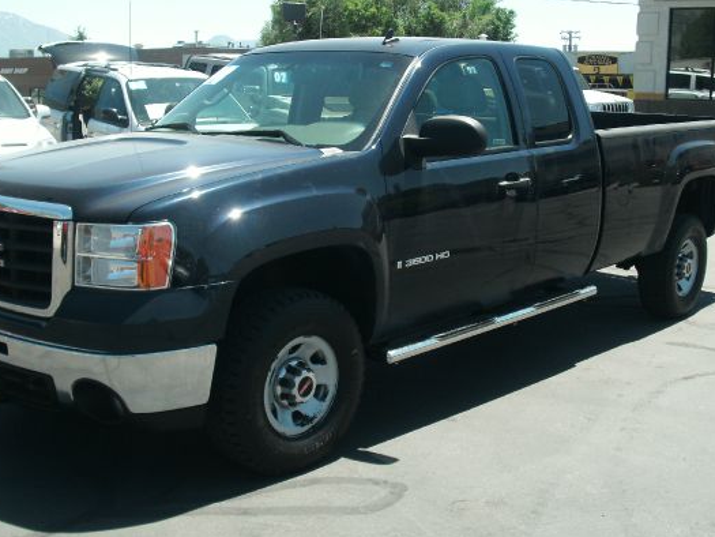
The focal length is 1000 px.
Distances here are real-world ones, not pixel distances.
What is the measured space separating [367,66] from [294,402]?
187 cm

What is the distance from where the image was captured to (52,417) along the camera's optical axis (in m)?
5.12

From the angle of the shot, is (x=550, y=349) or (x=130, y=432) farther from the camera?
(x=550, y=349)

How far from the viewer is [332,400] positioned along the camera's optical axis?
4.59 meters

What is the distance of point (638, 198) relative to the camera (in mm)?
6584

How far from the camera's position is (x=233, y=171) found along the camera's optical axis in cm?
424

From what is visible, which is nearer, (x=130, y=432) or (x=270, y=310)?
(x=270, y=310)

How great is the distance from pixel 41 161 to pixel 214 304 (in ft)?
4.06

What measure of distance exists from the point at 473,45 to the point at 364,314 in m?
1.76

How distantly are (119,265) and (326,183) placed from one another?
3.39ft

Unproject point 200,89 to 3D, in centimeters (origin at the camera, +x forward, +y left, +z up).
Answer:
(583, 92, 105)

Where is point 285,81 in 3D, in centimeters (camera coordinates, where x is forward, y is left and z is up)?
(546, 40, 103)

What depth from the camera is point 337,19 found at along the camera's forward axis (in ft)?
244

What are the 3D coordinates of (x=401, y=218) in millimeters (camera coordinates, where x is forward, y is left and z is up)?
(4773, -209, 238)

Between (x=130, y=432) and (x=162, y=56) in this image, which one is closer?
(x=130, y=432)

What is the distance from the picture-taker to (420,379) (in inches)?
237

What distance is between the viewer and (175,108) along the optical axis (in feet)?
19.0

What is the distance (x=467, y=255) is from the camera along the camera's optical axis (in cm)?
520

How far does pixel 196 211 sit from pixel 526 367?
3.00 meters

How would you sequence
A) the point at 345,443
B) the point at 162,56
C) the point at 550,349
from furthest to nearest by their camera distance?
the point at 162,56
the point at 550,349
the point at 345,443

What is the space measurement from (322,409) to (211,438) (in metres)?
0.55

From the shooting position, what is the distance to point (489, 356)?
653cm

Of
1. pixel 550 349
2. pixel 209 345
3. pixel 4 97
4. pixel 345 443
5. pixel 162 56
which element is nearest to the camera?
pixel 209 345
